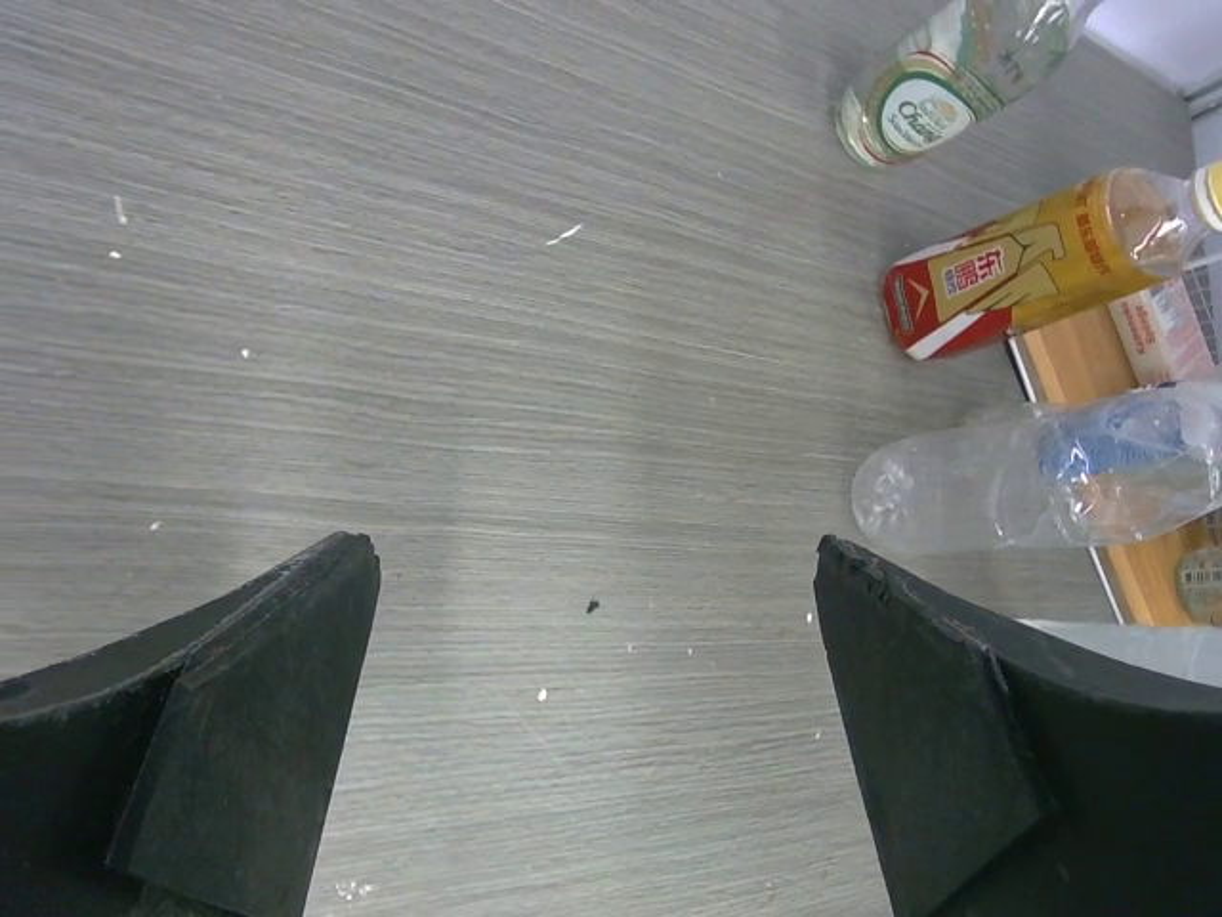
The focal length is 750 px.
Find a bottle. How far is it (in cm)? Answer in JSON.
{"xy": [1110, 237], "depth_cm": 35.5}
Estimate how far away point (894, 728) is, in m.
0.110
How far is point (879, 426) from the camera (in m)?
0.457
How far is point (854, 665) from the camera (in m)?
0.127
